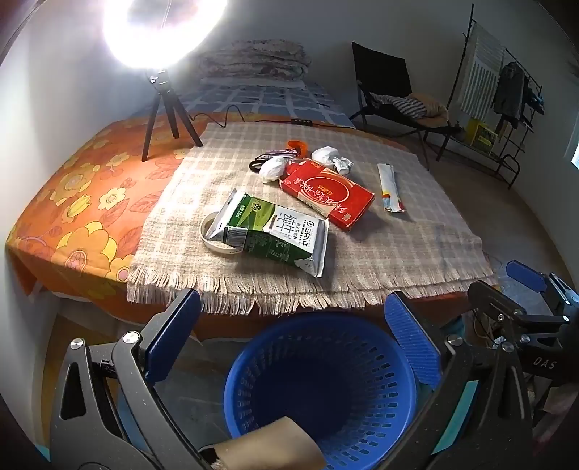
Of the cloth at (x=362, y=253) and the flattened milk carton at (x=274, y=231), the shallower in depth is the flattened milk carton.
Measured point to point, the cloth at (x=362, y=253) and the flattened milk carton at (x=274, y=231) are 13 cm apart.
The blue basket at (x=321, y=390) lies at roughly 37 cm from the camera.
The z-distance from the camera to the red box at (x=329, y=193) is 34 cm.
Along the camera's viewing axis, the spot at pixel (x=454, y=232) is 37 cm out.
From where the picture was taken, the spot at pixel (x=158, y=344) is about 7 cm away.
